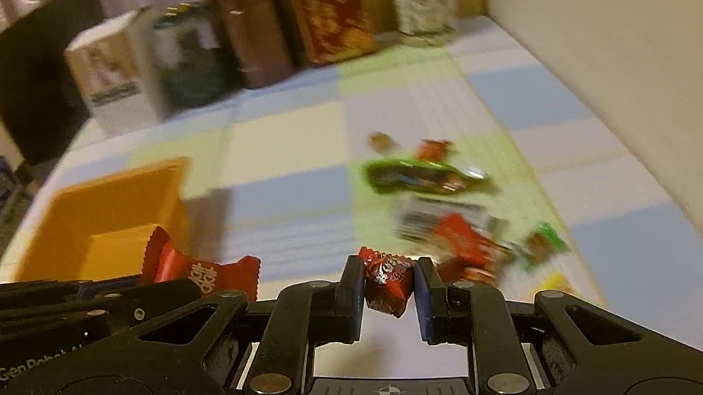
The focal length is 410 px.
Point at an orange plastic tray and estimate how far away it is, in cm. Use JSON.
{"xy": [96, 228], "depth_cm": 40.8}
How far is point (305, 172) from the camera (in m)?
0.444
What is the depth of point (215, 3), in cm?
56.9
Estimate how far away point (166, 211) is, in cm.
33.6
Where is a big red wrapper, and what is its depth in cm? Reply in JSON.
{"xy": [165, 263], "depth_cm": 17.7}
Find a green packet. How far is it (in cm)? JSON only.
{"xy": [385, 174], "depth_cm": 37.5}
